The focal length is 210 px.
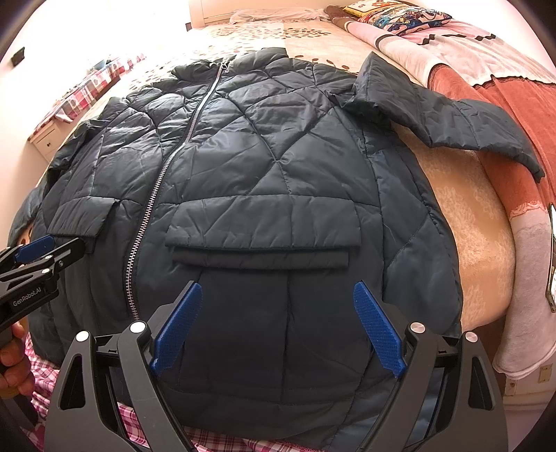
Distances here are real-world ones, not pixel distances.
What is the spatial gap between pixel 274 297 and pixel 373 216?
3.74 inches

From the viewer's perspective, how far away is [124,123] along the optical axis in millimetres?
262

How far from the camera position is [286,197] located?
158mm

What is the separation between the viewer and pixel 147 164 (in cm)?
18.8

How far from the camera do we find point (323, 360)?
4.87 inches

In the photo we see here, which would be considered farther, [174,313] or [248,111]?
[248,111]

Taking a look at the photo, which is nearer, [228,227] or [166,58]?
[228,227]

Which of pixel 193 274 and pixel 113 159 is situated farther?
pixel 113 159

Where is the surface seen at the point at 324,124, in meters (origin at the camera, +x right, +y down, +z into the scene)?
(0.055, -0.120, 0.223)

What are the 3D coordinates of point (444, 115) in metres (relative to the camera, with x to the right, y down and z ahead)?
(0.235, -0.158, 0.199)

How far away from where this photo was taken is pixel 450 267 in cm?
13.0

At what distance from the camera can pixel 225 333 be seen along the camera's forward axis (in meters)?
0.13

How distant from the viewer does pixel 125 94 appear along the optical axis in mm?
411

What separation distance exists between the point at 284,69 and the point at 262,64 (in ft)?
0.17

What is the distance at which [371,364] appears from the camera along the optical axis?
0.395 feet

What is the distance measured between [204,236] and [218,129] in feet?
0.50

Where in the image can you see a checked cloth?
(222, 442)

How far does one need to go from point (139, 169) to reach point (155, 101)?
0.704 feet
